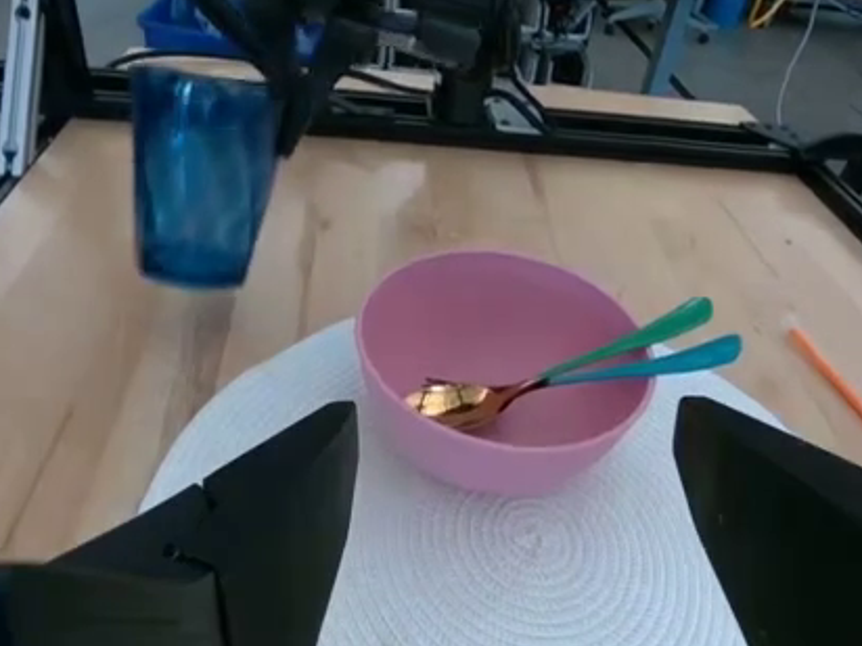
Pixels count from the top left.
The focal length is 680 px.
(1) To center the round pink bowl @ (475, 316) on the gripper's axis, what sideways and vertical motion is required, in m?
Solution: In the gripper frame, pointing the fingers straight at the round pink bowl @ (475, 316) calls for a shift of 0.005 metres right and 0.090 metres down.
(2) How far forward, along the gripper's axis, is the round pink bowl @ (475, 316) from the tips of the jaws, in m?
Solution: Looks like 0.279 metres.
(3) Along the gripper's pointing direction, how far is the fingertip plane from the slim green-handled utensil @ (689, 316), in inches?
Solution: The slim green-handled utensil @ (689, 316) is 8.6 inches ahead.
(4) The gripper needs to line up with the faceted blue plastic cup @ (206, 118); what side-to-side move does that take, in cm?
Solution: It comes to 13.8 centimetres left.
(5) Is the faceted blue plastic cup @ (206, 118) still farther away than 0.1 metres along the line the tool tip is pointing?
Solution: yes
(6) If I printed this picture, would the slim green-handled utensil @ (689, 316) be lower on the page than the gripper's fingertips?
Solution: No.
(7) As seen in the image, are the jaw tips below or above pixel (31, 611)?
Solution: The jaw tips appear above pixel (31, 611) in the image.
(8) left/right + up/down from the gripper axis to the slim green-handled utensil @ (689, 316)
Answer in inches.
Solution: In the gripper frame, pointing the fingers straight at the slim green-handled utensil @ (689, 316) calls for a shift of 4.3 inches right and 2.6 inches down.
